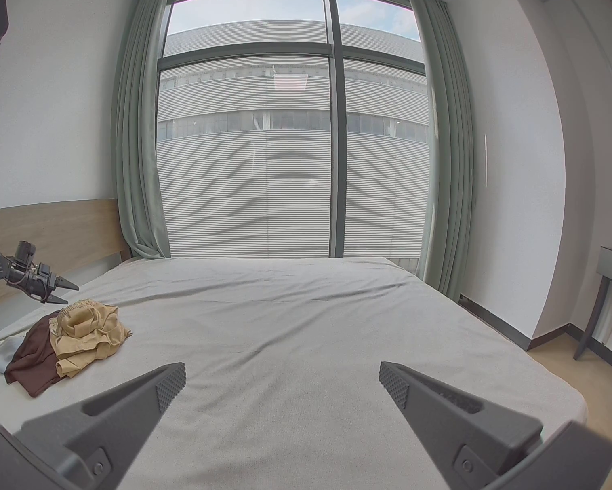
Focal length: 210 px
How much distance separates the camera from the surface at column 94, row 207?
roughly 93.1 cm
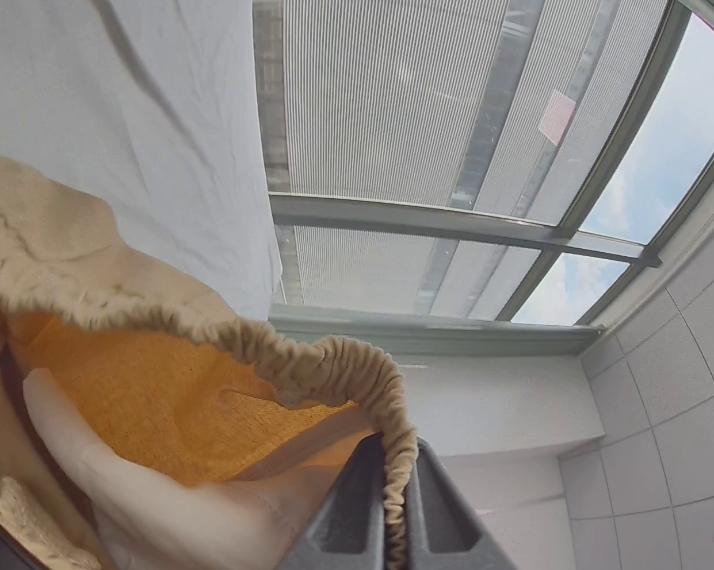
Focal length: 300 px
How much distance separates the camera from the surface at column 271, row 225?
roughly 140.0 cm
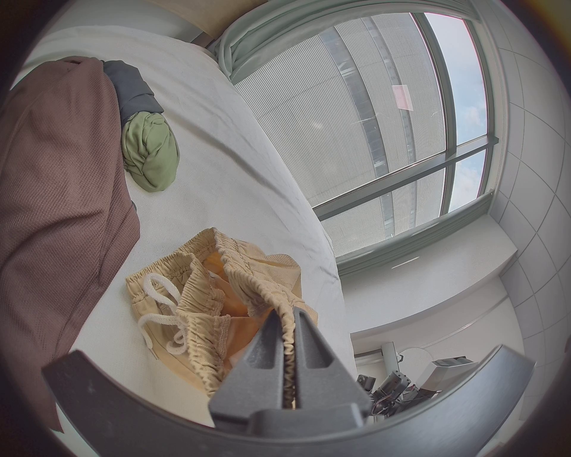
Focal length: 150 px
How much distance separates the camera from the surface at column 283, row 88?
roughly 83.7 cm
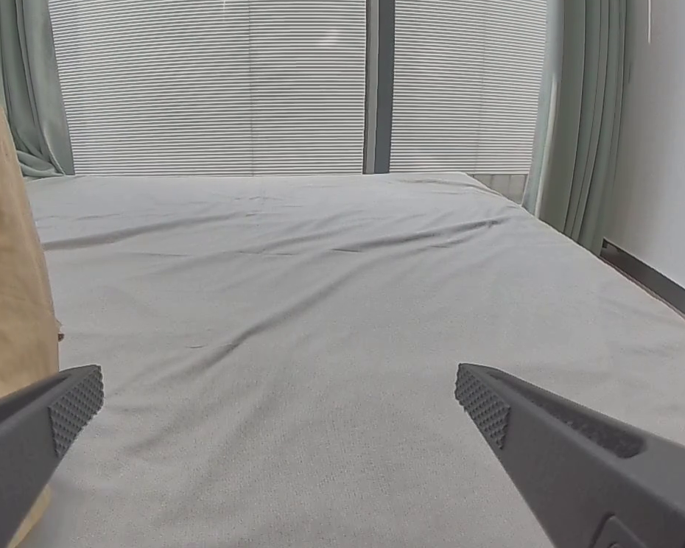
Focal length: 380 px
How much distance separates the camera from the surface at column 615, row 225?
roughly 160.8 cm
